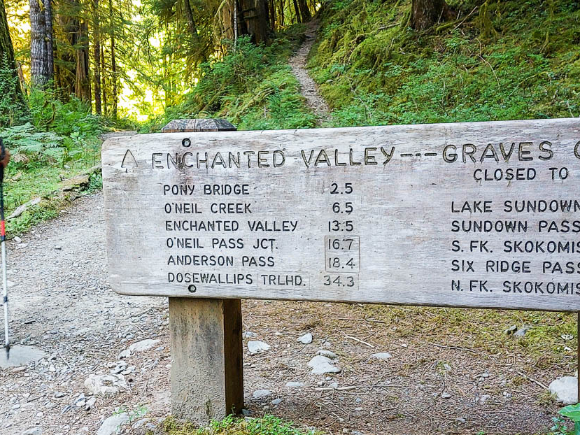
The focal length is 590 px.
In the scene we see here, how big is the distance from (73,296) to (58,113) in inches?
322

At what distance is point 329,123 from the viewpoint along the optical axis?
9.18m

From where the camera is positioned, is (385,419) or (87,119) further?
(87,119)

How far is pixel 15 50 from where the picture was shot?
70.3ft

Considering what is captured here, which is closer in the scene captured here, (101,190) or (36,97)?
(101,190)

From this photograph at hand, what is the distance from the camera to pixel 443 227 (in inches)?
99.2

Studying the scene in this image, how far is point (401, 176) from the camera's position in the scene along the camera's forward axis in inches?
100

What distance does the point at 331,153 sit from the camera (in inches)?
103

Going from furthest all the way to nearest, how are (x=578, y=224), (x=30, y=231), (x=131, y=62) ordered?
1. (x=131, y=62)
2. (x=30, y=231)
3. (x=578, y=224)

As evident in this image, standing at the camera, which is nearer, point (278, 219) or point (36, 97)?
point (278, 219)

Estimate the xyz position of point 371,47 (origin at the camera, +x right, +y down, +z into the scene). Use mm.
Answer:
(1563, -3272, 11586)

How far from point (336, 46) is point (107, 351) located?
12338mm

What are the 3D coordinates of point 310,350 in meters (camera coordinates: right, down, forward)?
(0.13, 0.88, 3.88)

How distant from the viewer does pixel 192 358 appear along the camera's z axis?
9.63 feet

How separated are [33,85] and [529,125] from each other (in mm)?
13021

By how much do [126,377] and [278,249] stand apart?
151cm

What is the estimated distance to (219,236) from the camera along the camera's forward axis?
2782 millimetres

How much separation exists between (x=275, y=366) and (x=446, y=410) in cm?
108

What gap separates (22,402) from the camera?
3299mm

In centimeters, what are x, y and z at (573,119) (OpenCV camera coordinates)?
(107, -37, 230)

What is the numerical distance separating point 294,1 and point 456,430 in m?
23.1

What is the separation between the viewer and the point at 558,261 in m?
2.40

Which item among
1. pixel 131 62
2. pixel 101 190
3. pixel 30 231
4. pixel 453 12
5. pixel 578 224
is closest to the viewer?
pixel 578 224
